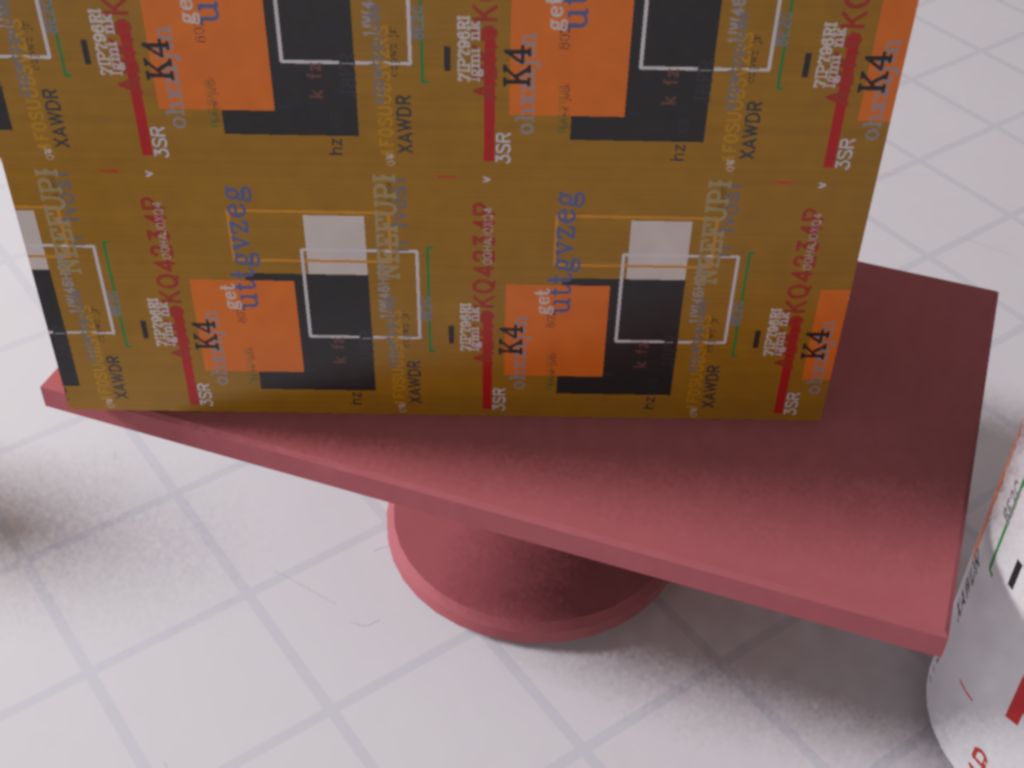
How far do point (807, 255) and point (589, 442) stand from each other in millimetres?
63

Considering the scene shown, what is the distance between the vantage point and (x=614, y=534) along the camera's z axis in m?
0.280

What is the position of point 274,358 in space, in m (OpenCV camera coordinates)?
(-0.051, -0.005, 0.294)

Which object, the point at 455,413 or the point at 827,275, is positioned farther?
the point at 455,413

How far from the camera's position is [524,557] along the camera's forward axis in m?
0.356

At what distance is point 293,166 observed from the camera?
0.856 feet

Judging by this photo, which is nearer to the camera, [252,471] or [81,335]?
[81,335]

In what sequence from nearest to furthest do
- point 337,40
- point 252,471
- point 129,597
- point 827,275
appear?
1. point 337,40
2. point 827,275
3. point 129,597
4. point 252,471

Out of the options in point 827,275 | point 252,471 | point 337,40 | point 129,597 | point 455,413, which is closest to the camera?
point 337,40

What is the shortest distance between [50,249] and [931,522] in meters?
0.189

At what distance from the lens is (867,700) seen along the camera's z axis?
0.334m

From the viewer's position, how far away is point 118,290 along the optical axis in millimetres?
281

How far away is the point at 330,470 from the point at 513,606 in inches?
2.88

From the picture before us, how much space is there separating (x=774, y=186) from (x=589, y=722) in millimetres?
140

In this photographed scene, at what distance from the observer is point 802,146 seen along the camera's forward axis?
25.7 cm

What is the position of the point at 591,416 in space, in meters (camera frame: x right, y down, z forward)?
(0.018, 0.007, 0.305)

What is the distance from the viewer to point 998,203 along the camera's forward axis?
49.5cm

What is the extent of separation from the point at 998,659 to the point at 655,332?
0.327 ft

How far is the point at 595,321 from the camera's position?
28.6cm

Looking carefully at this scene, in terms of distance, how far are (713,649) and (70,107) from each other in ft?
0.658

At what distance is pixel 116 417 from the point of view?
0.309m

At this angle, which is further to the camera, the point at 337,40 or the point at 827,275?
the point at 827,275

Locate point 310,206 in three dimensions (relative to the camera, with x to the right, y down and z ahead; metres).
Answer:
(-0.039, -0.035, 0.267)
